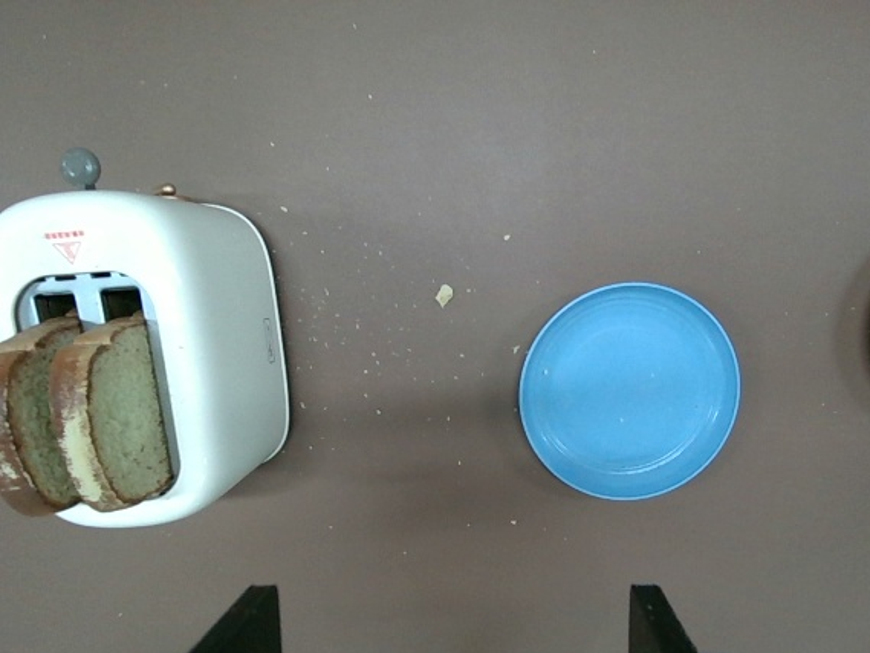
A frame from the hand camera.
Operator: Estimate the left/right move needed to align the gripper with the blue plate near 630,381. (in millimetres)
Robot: Right: 135 millimetres
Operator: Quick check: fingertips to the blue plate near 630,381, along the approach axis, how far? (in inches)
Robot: 15 inches
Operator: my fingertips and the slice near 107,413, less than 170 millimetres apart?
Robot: No
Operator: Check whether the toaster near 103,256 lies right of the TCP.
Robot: No
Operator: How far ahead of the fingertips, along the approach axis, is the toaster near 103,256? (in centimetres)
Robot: 21 centimetres
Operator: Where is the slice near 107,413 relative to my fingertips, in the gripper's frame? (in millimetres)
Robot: Left: 207 millimetres, then up: 25 millimetres, then forward: 168 millimetres
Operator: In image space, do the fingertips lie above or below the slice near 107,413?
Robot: Below
